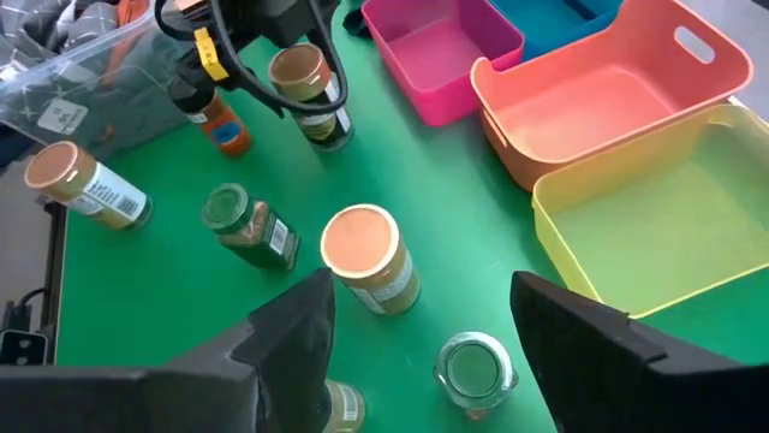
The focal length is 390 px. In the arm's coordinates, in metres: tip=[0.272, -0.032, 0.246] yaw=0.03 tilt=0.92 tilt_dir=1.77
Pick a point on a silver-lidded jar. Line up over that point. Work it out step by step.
Silver-lidded jar: pixel (474, 372)
Going straight down, the gripper lands at: (460, 374)
Offset right in the image ≈ 0.008 m
Offset up in the image ≈ 0.001 m
Image right, in the arm's axes = (cos(yaw), sin(yaw)) = (cos(0.03), sin(0.03)) = (1.000, 0.030)
Image up, in the arm's axes = (-sin(yaw), cos(yaw)) = (-0.030, 1.000)
Move = offset right × image right + offset up × image up = 0.008 × (1.000, 0.030) + 0.001 × (-0.030, 1.000) = (0.008, 0.001) m
Target = tip + move = (0.272, -0.032) + (0.008, 0.001) = (0.280, -0.031) m
Length of the move = √(0.008² + 0.001²) = 0.008 m
Lined up already (within 0.02 m)? 0.008 < 0.02, so yes
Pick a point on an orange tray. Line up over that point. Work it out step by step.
Orange tray: pixel (623, 82)
Going straight down, the gripper lands at: (460, 374)
Offset right in the image ≈ 0.196 m
Offset up in the image ≈ 0.305 m
Image right, in the arm's axes = (cos(yaw), sin(yaw)) = (cos(0.03), sin(0.03)) = (1.000, 0.030)
Image up, in the arm's axes = (-sin(yaw), cos(yaw)) = (-0.030, 1.000)
Move = offset right × image right + offset up × image up = 0.196 × (1.000, 0.030) + 0.305 × (-0.030, 1.000) = (0.187, 0.311) m
Target = tip + move = (0.272, -0.032) + (0.187, 0.311) = (0.459, 0.279) m
Length of the move = √(0.187² + 0.311²) = 0.363 m
Lined up already (within 0.02 m)? 0.363 ≥ 0.02, so no
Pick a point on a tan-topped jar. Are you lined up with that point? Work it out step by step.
Tan-topped jar: pixel (65, 173)
Going straight down, the gripper lands at: (460, 374)
Offset right in the image ≈ -0.370 m
Offset up in the image ≈ 0.196 m
Image right, in the arm's axes = (cos(yaw), sin(yaw)) = (cos(0.03), sin(0.03)) = (1.000, 0.030)
Image up, in the arm's axes = (-sin(yaw), cos(yaw)) = (-0.030, 1.000)
Move = offset right × image right + offset up × image up = -0.370 × (1.000, 0.030) + 0.196 × (-0.030, 1.000) = (-0.376, 0.185) m
Target = tip + move = (0.272, -0.032) + (-0.376, 0.185) = (-0.104, 0.153) m
Length of the move = √((-0.376)² + 0.185²) = 0.419 m
Lined up (within 0.02 m)? 0.419 ≥ 0.02, so no
